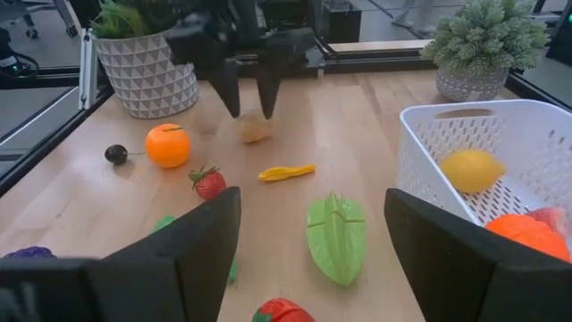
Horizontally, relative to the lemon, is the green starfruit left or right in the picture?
Left
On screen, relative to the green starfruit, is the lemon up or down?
Up
